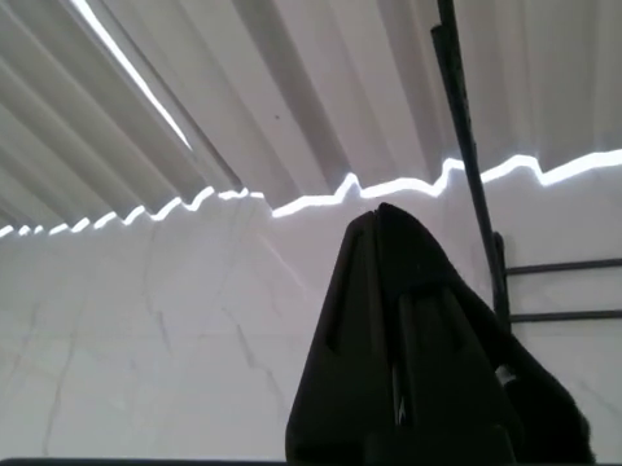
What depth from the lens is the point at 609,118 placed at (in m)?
1.107

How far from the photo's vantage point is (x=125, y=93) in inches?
61.95

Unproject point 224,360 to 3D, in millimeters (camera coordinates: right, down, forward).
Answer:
(-269, 401, 1340)

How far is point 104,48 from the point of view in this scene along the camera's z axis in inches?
56.75

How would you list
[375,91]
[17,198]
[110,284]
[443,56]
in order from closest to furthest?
[443,56] < [375,91] < [110,284] < [17,198]

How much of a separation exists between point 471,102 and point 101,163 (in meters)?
1.504

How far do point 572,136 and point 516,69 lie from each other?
0.893 ft

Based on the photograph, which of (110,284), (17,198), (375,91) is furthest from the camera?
(17,198)

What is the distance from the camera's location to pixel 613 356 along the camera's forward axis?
2.889 ft

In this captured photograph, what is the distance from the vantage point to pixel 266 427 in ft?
3.691

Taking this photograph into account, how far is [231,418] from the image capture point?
1.193 meters

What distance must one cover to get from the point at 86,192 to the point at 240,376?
1267 millimetres

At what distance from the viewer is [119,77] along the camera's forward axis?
151.1 centimetres

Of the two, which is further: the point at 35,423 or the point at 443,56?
the point at 35,423

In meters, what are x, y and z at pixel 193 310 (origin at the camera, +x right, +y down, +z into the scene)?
(-0.415, 0.275, 1.529)

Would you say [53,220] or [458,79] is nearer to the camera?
[458,79]

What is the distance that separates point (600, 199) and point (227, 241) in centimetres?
126.2

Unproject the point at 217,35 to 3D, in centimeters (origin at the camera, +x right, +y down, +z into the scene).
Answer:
(-26.4, -55.6, 120.8)

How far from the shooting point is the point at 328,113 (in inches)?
52.52

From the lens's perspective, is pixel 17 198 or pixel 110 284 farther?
pixel 17 198

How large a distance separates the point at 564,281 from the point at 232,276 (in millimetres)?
1060

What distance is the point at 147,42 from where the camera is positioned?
4.351ft

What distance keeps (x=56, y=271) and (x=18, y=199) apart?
0.450 metres
